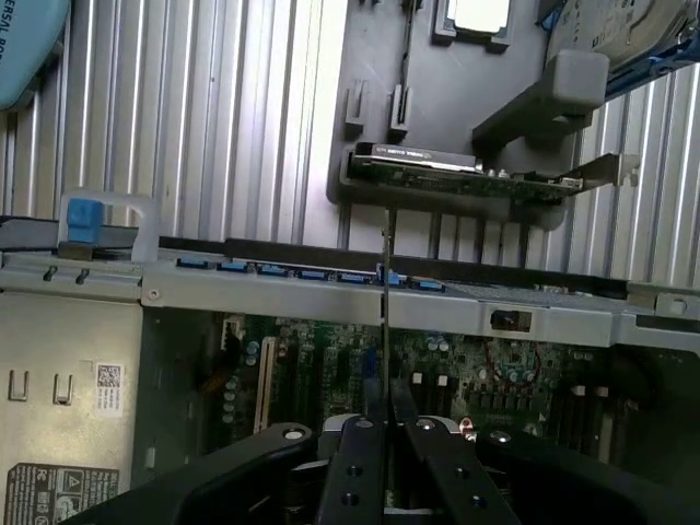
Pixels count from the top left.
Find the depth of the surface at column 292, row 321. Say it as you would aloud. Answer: Thirty-five centimetres
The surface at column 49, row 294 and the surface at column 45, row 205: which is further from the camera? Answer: The surface at column 45, row 205
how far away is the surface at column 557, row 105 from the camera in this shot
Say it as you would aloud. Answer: Twenty-three centimetres
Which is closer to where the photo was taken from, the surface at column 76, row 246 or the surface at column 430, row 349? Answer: The surface at column 76, row 246
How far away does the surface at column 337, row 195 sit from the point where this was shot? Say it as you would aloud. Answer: Thirty-six centimetres
